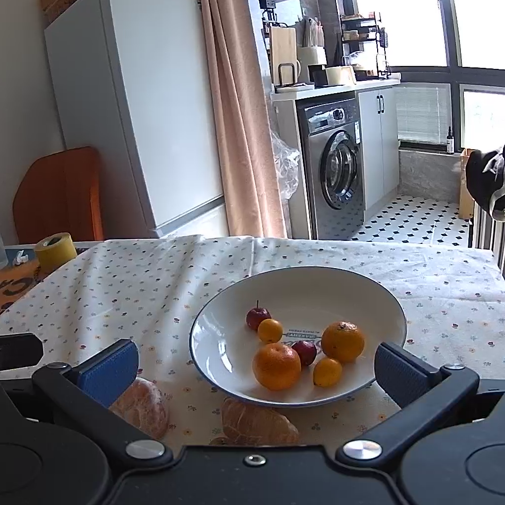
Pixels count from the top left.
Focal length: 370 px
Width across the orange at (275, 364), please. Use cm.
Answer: That'd be about 4.1 cm.
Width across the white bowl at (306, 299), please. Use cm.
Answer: That'd be about 20.4 cm.
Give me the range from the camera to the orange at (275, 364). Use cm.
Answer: Close to 30.4 cm.
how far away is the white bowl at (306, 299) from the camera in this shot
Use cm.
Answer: Around 42.1 cm.
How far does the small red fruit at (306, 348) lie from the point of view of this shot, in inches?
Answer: Roughly 13.1 in.
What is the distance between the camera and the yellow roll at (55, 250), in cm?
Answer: It's 62.6 cm away.
